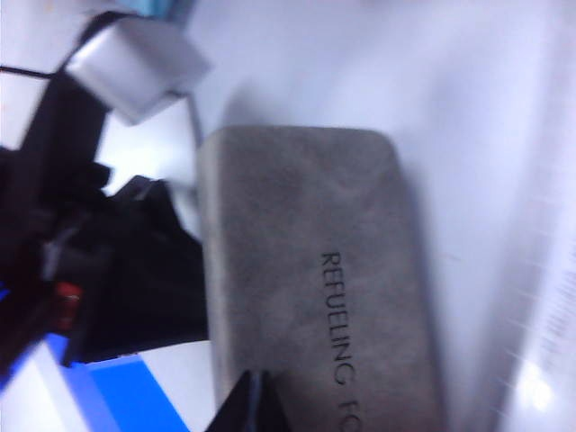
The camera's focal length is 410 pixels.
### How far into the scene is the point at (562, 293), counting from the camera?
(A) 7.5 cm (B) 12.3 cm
B

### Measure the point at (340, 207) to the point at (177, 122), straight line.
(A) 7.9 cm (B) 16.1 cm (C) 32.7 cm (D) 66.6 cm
B

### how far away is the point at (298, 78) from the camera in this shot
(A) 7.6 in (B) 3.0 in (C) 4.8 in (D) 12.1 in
A

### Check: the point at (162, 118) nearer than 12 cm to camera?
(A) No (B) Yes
A

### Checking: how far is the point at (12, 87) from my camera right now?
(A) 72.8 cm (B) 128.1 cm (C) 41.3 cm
C

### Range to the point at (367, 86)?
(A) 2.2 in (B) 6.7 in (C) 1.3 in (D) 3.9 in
B

